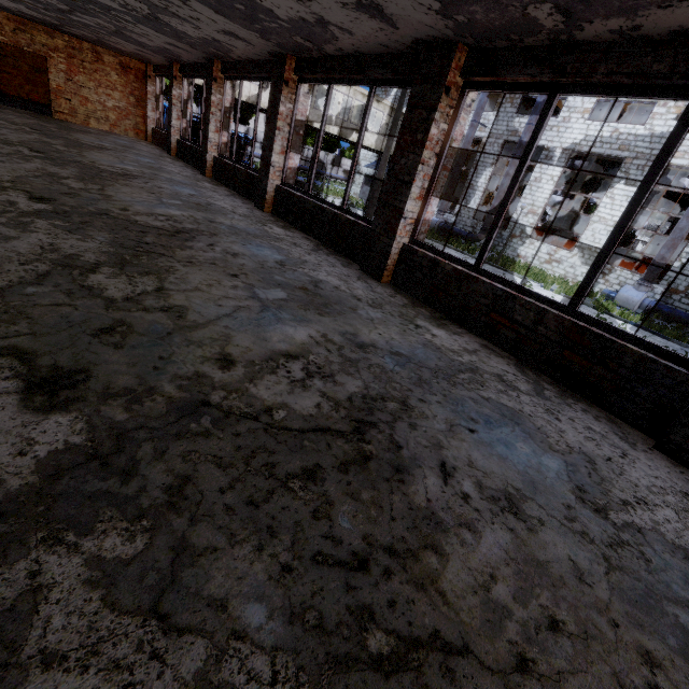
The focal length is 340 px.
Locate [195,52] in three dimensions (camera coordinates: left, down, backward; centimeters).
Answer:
(429, -842, -992)

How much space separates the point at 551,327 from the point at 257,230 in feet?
17.2

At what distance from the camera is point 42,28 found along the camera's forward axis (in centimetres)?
1392

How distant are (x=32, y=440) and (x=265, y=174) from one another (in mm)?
8120

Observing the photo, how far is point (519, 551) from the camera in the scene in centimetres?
182

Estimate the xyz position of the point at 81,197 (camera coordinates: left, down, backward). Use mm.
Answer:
(4170, -2328, -5457)

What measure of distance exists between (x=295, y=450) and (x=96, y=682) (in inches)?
45.7

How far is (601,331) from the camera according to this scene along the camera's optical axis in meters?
3.69

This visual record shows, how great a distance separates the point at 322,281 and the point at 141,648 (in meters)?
4.29

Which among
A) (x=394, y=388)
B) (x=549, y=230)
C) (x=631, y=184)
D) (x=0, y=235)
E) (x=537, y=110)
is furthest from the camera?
(x=549, y=230)

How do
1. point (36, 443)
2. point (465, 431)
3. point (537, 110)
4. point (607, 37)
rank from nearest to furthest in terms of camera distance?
point (36, 443) → point (465, 431) → point (607, 37) → point (537, 110)

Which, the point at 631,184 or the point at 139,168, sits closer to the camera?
the point at 139,168

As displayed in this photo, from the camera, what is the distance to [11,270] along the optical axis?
9.69 ft

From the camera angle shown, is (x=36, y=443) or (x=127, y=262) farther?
(x=127, y=262)

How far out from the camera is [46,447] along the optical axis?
5.36 ft

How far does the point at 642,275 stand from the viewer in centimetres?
1827

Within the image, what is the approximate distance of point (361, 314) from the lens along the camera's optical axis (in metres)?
4.21

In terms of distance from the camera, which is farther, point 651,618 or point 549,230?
point 549,230

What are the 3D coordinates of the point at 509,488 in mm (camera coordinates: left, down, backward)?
(-1067, 928, -2225)

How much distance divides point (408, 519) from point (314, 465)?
22.7 inches

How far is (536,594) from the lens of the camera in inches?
64.4

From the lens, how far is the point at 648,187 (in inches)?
130

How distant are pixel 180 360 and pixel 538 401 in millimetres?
3294
